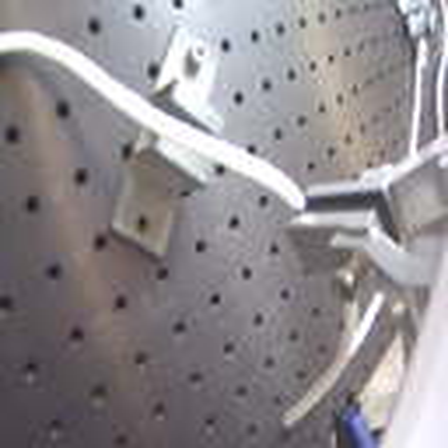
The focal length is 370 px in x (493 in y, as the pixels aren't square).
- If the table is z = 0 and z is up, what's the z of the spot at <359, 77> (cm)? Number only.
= 0.0
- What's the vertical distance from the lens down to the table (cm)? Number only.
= 16.4
